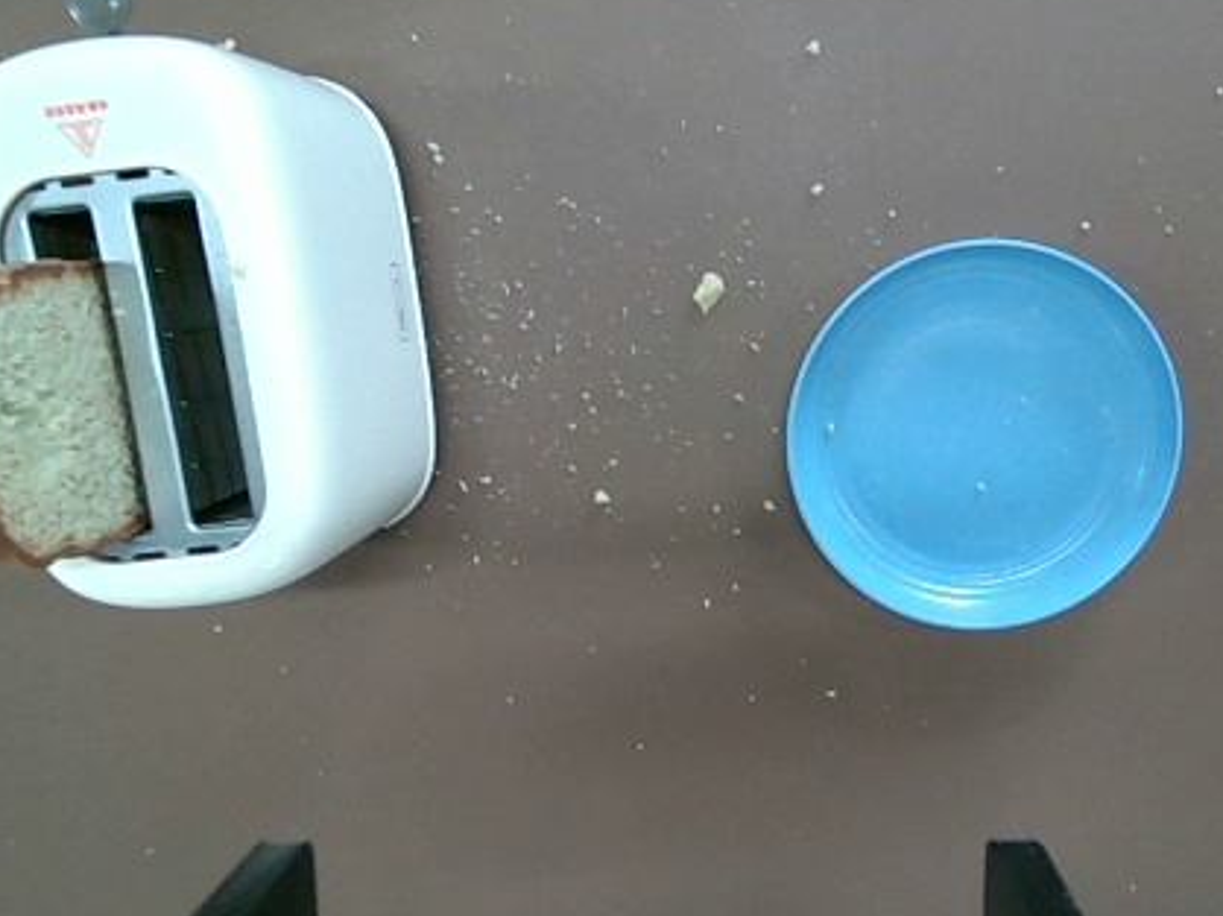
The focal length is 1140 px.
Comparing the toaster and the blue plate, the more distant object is the blue plate.
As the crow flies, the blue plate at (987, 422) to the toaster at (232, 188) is 36.5 cm.
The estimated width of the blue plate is 19.5 cm.
